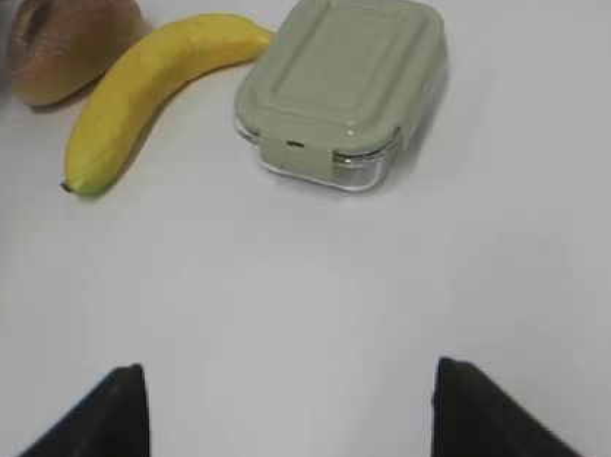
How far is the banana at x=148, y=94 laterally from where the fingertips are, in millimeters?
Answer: left by 88
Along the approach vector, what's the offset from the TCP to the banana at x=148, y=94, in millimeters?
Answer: 392
